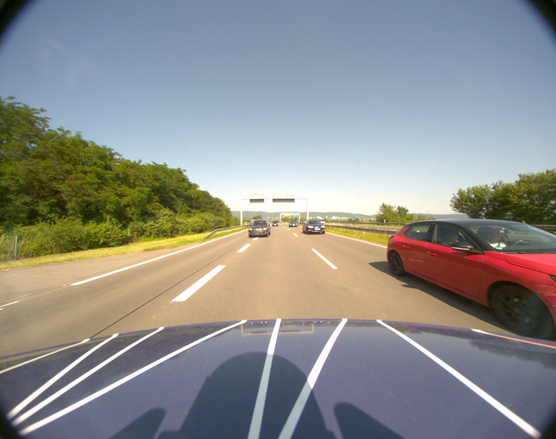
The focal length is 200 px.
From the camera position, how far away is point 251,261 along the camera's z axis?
792 cm

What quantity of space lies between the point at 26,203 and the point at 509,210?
4552 cm

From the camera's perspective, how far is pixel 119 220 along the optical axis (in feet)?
71.5

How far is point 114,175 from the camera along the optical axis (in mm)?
22028

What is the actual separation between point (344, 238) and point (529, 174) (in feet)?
66.6

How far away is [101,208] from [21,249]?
7.20 metres

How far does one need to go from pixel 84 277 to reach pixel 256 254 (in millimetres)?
6279

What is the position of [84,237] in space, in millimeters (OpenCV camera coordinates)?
(-15237, 1220, 15313)

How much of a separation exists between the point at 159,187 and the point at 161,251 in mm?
20825

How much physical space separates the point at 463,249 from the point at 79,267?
13.3 m

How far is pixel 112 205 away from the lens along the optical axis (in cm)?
1968

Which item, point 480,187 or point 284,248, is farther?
point 480,187

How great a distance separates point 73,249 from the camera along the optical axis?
15.4 meters

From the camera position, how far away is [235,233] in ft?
82.1

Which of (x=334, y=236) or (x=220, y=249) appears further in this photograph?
(x=334, y=236)

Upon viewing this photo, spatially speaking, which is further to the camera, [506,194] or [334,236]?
[506,194]

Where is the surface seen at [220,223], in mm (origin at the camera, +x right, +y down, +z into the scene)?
(-12420, 321, 41253)

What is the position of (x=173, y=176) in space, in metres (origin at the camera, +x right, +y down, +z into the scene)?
(-17.85, -7.59, 33.06)

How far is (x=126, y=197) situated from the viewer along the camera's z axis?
70.2 ft

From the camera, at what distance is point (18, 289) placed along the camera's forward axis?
5574 millimetres

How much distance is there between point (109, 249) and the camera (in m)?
16.3

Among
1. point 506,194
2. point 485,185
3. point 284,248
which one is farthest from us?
point 485,185

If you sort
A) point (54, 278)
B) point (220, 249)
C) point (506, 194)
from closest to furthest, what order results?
1. point (54, 278)
2. point (220, 249)
3. point (506, 194)
